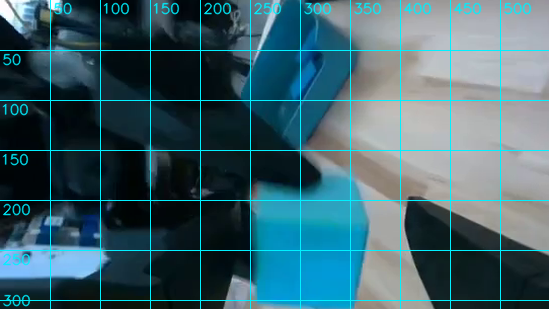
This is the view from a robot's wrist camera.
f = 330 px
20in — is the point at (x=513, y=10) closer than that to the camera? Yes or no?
yes
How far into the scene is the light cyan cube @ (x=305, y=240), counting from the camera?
roughly 3.4in
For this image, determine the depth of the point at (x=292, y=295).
roughly 3.7in
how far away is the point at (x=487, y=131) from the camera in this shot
roughly 10.4in
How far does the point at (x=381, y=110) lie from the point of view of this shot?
roughly 14.8in
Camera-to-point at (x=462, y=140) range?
roughly 11.1in
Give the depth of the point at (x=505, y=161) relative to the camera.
roughly 9.7in
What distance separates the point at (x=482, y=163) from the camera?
roughly 10.3in
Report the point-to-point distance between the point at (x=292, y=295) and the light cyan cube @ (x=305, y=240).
roughly 0.7in
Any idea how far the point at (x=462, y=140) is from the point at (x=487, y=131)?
roughly 0.9in
